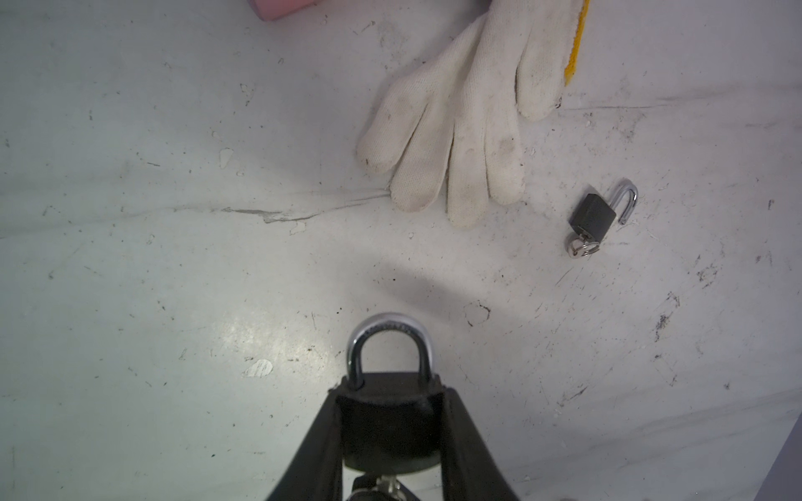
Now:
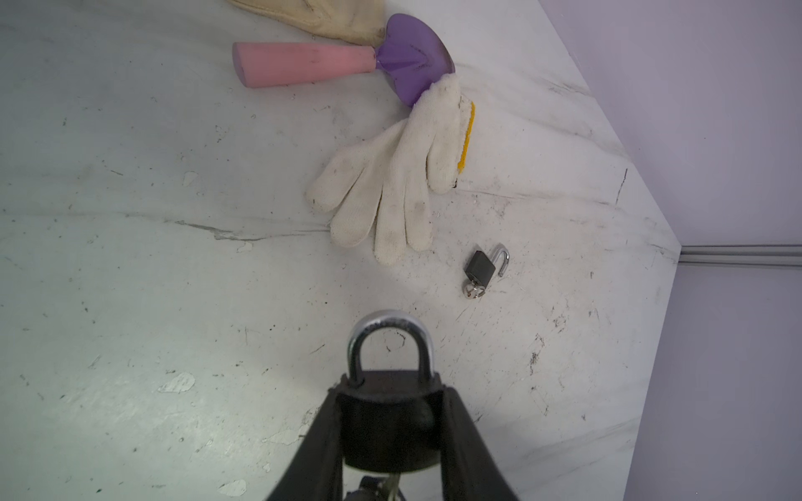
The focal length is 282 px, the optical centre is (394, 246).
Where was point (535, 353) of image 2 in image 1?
[665, 316]
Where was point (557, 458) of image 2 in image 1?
[682, 430]
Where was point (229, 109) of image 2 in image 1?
[251, 58]
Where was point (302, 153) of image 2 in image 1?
[346, 98]
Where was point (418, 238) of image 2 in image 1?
[504, 188]
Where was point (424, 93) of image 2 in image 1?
out of view
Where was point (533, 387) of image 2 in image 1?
[657, 355]
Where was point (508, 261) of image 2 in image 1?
[635, 202]
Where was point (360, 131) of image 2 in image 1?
[419, 50]
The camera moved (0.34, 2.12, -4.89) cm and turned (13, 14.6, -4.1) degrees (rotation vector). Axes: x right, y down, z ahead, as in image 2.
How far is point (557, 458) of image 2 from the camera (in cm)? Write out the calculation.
Same point in image 1: (682, 430)
Lens distortion: small, but non-square pixels can throw off triangulation
Depth by eye ≈ 39.3 cm
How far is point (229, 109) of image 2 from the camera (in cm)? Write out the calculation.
Same point in image 1: (251, 58)
Lens distortion: small, but non-square pixels can throw off triangulation
Depth by eye ≈ 20.3 cm
